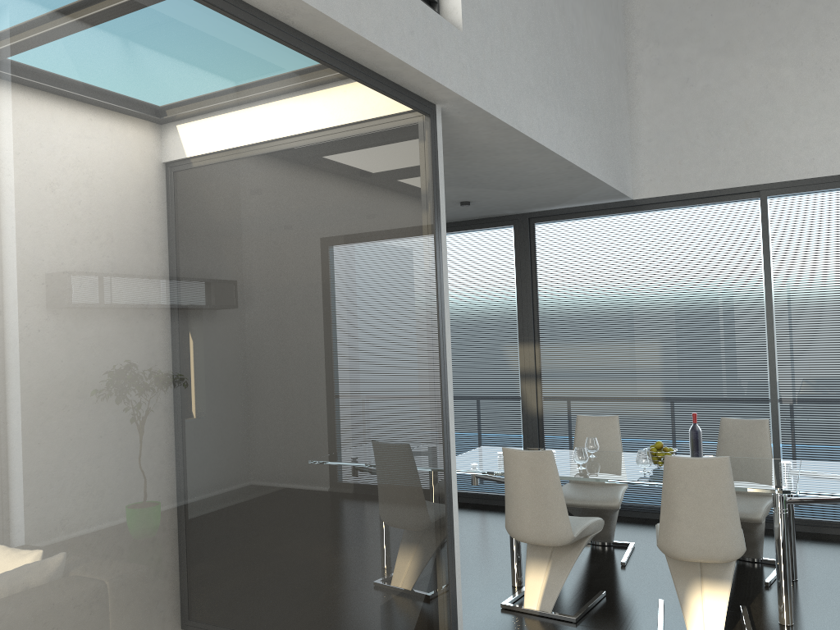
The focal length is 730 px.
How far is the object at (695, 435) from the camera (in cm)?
463.3
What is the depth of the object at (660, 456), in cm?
460.5
